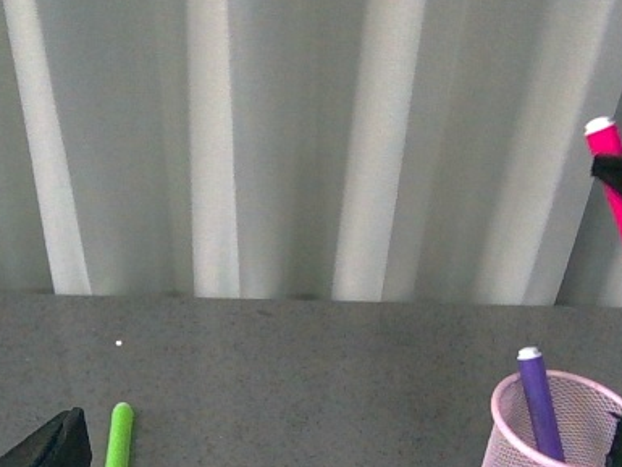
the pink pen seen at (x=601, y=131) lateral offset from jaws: 5.6 inches to the right
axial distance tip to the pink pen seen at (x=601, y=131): 9.0 inches
